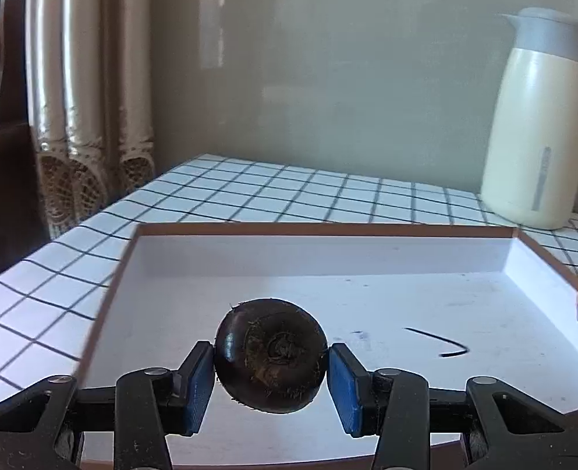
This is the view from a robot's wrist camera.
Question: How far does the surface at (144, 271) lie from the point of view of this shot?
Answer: 32.2 centimetres

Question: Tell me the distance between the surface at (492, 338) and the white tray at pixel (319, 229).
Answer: 15.8 centimetres

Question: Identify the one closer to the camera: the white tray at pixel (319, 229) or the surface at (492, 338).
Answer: the surface at (492, 338)

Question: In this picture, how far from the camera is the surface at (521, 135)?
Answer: 46.5 centimetres

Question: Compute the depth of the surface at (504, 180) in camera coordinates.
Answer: 49.8 centimetres

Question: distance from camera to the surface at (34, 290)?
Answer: 30.8 centimetres

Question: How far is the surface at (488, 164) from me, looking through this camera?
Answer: 52.7 centimetres

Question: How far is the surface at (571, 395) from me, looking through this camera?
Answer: 23.2 centimetres

